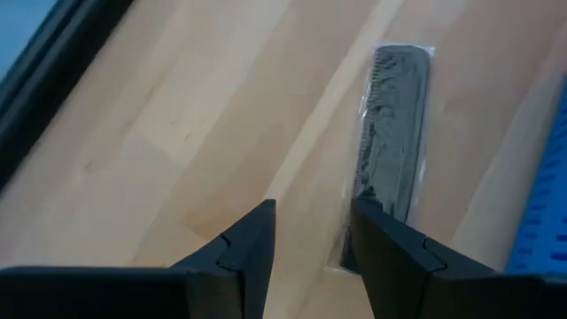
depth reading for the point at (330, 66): 0.167 m
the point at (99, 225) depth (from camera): 0.165 m
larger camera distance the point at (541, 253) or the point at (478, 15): the point at (478, 15)
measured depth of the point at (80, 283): 0.035 m
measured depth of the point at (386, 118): 0.155 m
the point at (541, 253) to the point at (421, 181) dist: 0.056 m
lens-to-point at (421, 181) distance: 0.149 m
